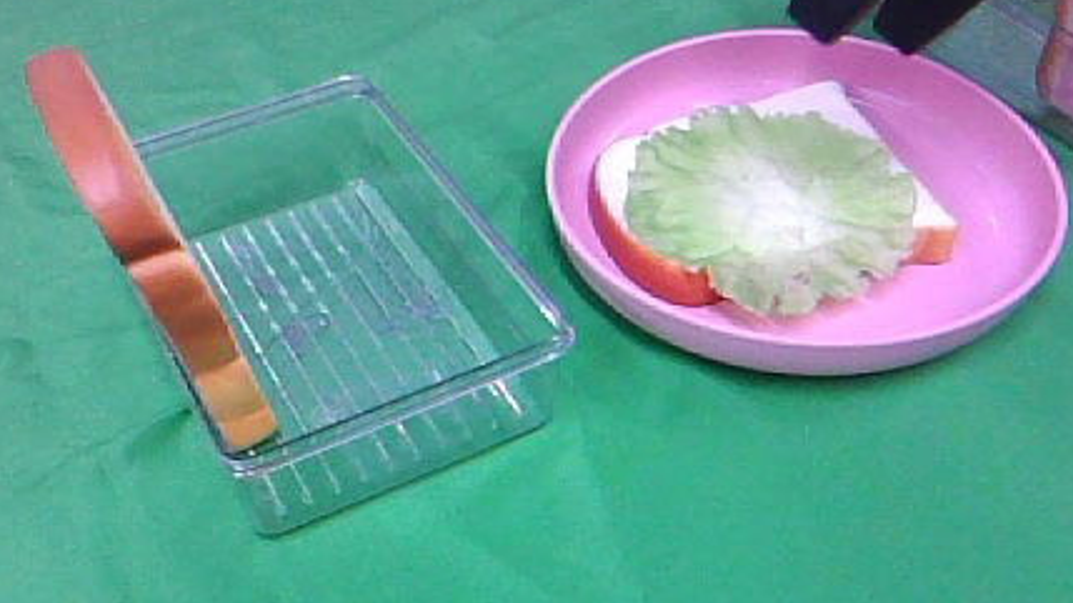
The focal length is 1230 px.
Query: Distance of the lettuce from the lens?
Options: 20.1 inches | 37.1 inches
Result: 20.1 inches
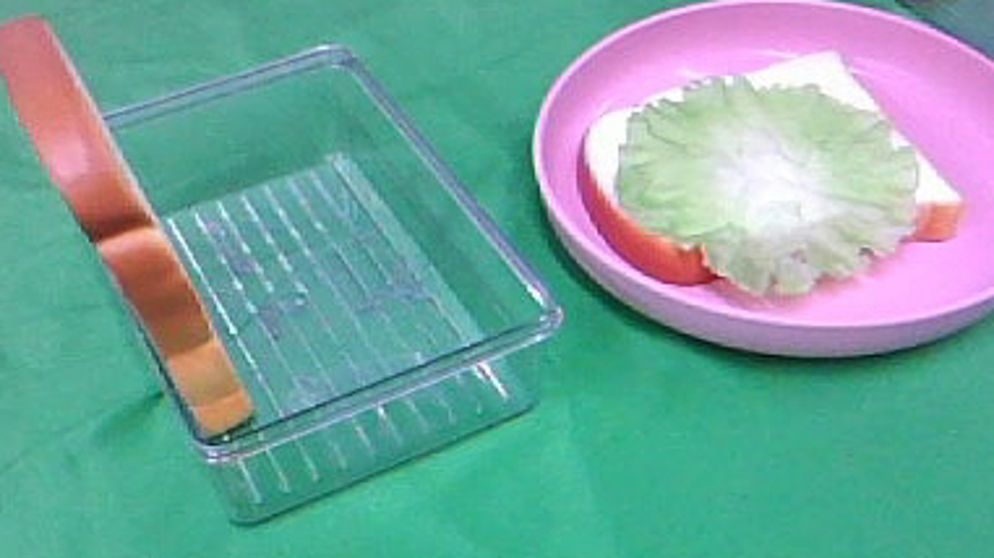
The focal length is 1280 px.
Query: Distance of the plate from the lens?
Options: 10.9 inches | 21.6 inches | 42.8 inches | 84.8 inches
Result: 21.6 inches
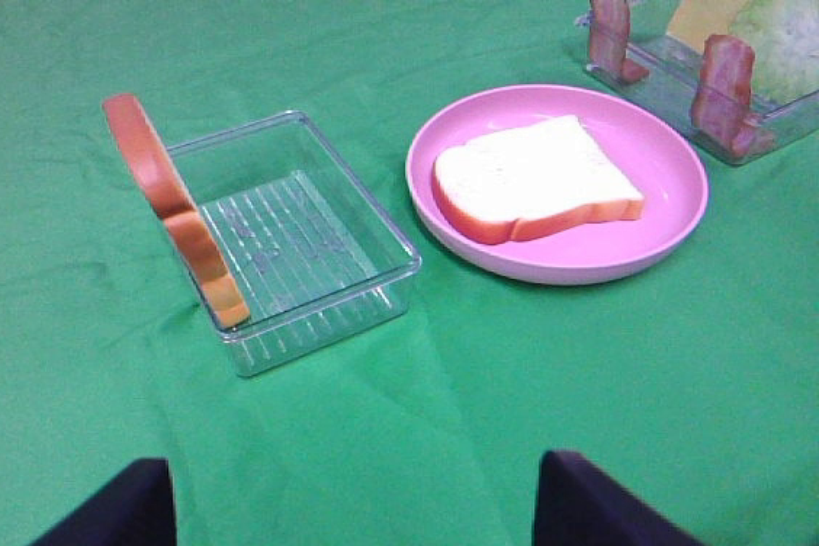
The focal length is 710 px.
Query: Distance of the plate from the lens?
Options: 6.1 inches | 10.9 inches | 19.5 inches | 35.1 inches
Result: 19.5 inches
